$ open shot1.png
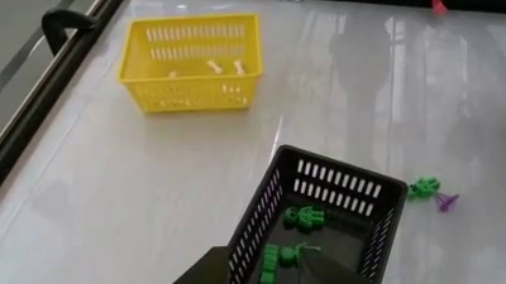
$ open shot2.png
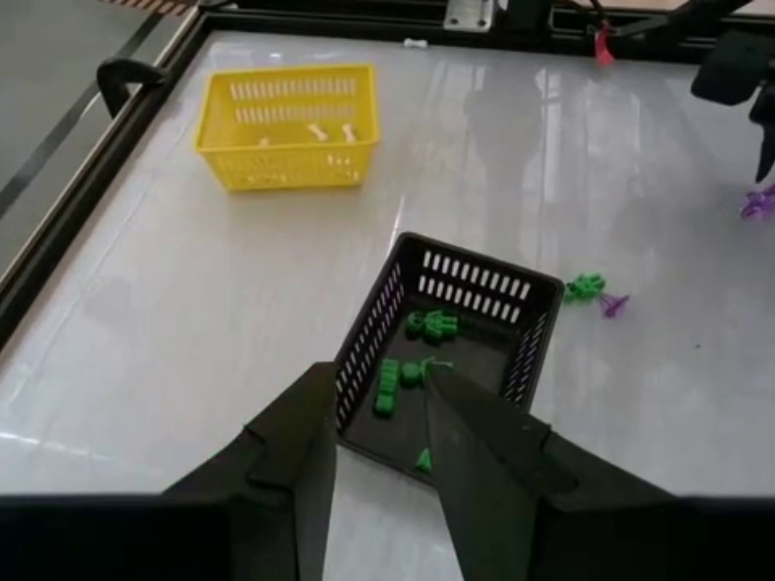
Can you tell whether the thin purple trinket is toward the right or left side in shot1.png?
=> right
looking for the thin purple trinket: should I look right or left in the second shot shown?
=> right
